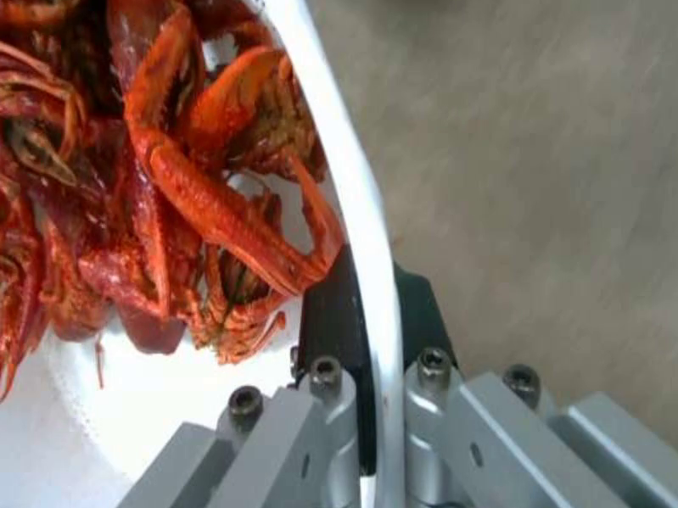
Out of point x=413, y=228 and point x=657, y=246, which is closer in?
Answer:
Of point x=413, y=228 and point x=657, y=246, the shallower in depth is point x=657, y=246.
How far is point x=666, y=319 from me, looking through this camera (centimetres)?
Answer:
Point x=666, y=319 has a depth from the camera of 65.9cm.
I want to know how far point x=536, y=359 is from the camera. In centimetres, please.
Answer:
The depth at point x=536, y=359 is 75.3cm.
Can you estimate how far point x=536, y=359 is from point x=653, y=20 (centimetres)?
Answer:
The distance of point x=653, y=20 from point x=536, y=359 is about 43.5cm.
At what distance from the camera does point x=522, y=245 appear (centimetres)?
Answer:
In camera coordinates, point x=522, y=245 has a depth of 72.9cm.
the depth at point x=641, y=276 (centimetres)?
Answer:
The range from the camera to point x=641, y=276 is 66.2cm.
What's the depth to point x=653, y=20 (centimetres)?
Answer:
Point x=653, y=20 sits 59.0cm from the camera.
